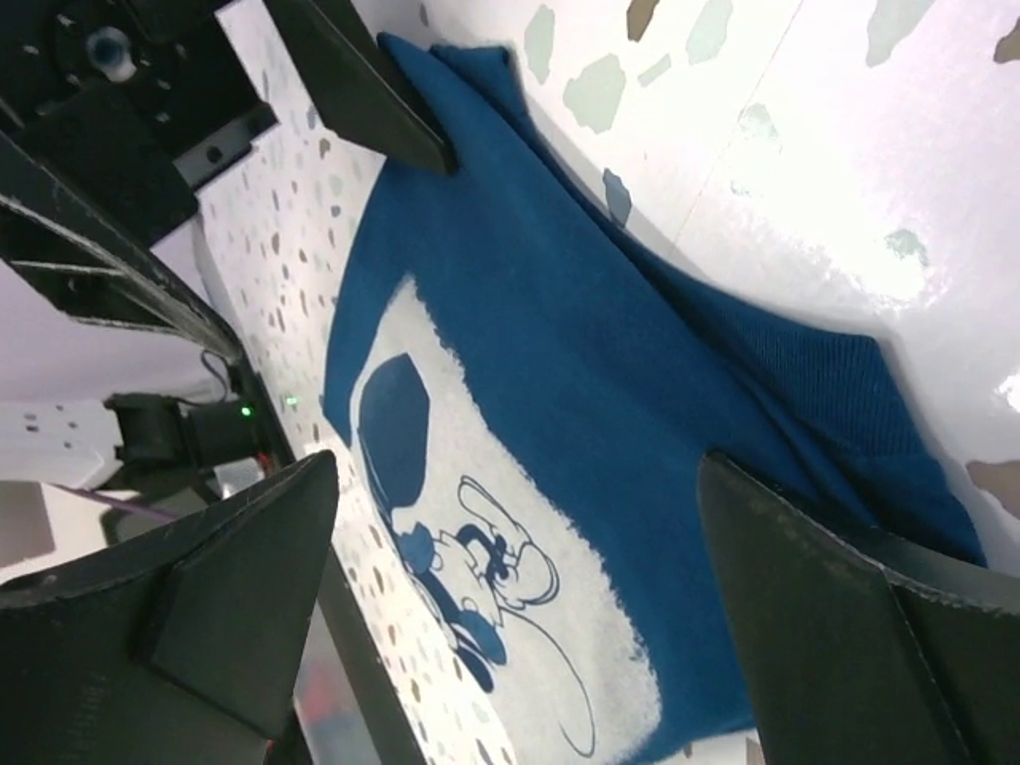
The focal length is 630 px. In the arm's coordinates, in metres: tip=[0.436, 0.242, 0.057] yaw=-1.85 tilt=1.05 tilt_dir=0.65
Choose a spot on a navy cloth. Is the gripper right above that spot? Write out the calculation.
Navy cloth: at (614, 367)
Spot straight below the gripper: (618, 435)
Gap right in the image ≈ -0.002 m
Gap up in the image ≈ 0.019 m
Image right, in the arm's axes = (cos(yaw), sin(yaw)) = (cos(-1.85), sin(-1.85)) = (-0.276, -0.961)
Image up, in the arm's axes = (-sin(yaw), cos(yaw)) = (0.961, -0.276)
Move = gap right × image right + gap up × image up = -0.002 × (-0.276, -0.961) + 0.019 × (0.961, -0.276) = (0.019, -0.003) m
Goal = tip + move = (0.436, 0.242) + (0.019, -0.003) = (0.455, 0.239) m
Distance to move = √(0.019² + (-0.003)²) = 0.019 m
Lined up (within 0.02 m)? 0.019 < 0.02, so yes
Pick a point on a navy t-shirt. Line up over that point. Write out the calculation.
Navy t-shirt: at (533, 381)
Spot straight below the gripper: (618, 435)
Gap right in the image ≈ -0.031 m
Gap up in the image ≈ 0.008 m
Image right, in the arm's axes = (cos(yaw), sin(yaw)) = (cos(-1.85), sin(-1.85)) = (-0.276, -0.961)
Image up, in the arm's axes = (-sin(yaw), cos(yaw)) = (0.961, -0.276)
Move = gap right × image right + gap up × image up = -0.031 × (-0.276, -0.961) + 0.008 × (0.961, -0.276) = (0.016, 0.028) m
Goal = tip + move = (0.436, 0.242) + (0.016, 0.028) = (0.452, 0.270) m
Distance to move = √(0.016² + 0.028²) = 0.032 m
Already lined up (within 0.02 m)? 0.032 ≥ 0.02, so no
